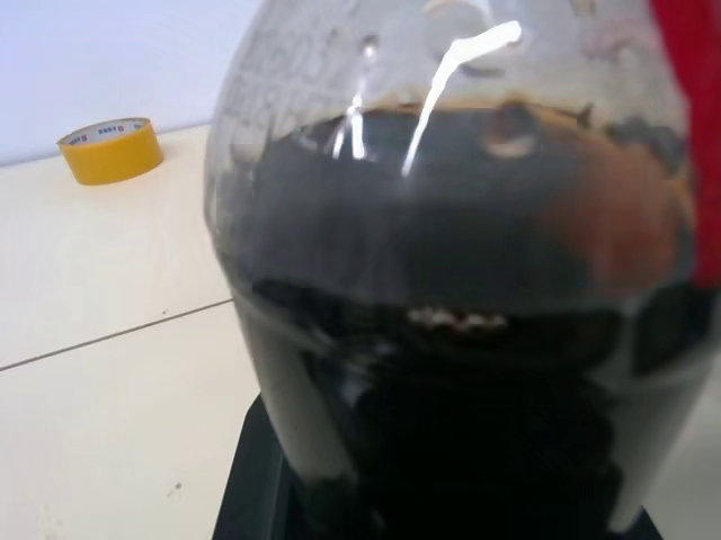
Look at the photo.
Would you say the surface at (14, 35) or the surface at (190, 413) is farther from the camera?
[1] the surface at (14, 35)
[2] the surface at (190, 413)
1
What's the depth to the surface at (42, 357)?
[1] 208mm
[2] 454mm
1
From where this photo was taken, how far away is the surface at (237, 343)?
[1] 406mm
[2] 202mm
2
